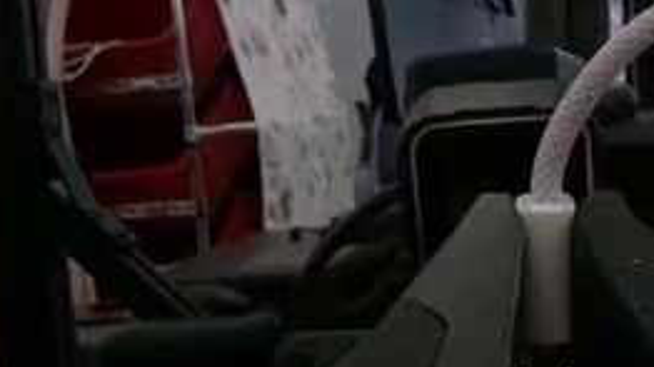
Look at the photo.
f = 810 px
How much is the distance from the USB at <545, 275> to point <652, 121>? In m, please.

0.113 metres

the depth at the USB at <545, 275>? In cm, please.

9.1 centimetres

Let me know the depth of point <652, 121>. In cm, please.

18.7 centimetres

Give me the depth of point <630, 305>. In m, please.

0.070 metres

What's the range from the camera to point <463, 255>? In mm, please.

84 millimetres

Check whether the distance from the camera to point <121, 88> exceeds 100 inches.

no

